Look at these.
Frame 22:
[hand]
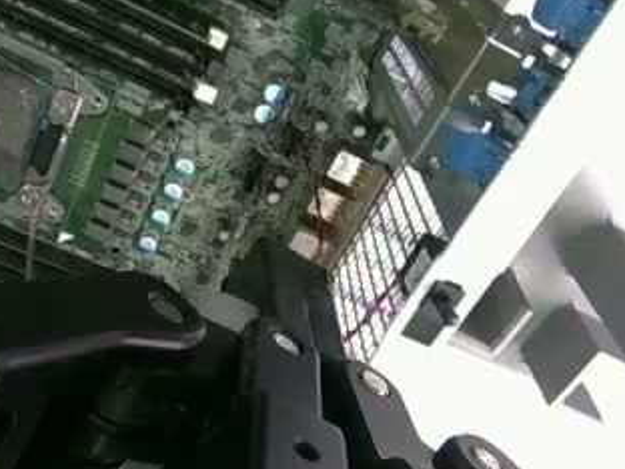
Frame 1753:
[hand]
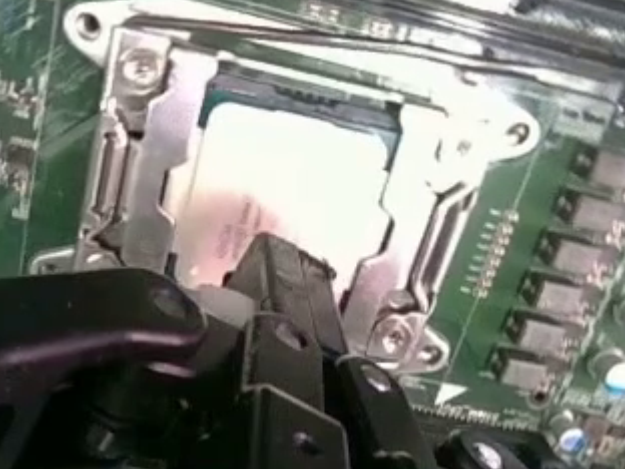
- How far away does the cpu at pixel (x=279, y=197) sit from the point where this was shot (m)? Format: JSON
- {"estimate_m": 0.175}
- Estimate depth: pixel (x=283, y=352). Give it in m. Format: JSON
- {"estimate_m": 0.117}
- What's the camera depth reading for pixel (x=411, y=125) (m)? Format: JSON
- {"estimate_m": 0.174}
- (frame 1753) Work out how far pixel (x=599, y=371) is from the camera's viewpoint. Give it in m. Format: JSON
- {"estimate_m": 0.202}
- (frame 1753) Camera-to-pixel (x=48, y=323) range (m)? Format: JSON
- {"estimate_m": 0.091}
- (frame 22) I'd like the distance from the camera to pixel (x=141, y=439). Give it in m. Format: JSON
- {"estimate_m": 0.106}
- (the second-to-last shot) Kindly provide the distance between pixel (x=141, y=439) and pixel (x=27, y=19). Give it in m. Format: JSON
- {"estimate_m": 0.258}
